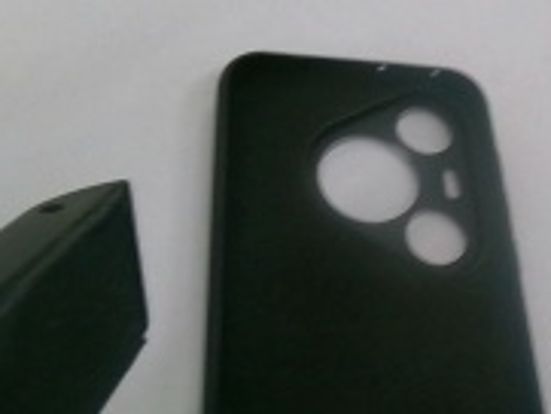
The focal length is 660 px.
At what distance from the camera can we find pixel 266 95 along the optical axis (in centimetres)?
19.4

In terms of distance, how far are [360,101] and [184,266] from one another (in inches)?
2.80

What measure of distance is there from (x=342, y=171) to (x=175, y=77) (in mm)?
56

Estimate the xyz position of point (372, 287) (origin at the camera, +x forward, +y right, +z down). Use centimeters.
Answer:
(16.9, 2.5, 2.1)

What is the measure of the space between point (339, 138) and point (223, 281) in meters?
0.055

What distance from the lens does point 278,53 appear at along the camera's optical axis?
196mm

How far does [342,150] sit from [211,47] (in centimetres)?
5.2

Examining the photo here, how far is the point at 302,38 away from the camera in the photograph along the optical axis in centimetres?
21.0

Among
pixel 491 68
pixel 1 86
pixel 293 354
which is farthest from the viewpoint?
pixel 491 68

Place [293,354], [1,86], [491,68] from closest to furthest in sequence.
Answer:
[293,354] < [1,86] < [491,68]

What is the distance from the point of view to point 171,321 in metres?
0.163

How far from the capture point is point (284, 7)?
0.216m

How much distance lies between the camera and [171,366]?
0.158 m

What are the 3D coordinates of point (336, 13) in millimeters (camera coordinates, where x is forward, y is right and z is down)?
(218, 21, -64)

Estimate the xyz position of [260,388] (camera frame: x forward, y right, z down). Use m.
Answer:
(0.155, -0.003, 0.041)

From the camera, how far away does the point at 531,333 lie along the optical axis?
0.554 feet

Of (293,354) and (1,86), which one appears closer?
(293,354)

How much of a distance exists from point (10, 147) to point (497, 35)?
15.6 centimetres

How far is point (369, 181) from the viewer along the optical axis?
18.7cm

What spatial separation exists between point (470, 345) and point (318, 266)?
44 millimetres

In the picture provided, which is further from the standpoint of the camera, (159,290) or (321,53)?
(321,53)

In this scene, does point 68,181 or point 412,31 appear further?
point 412,31

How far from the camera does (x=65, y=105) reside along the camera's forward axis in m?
0.190
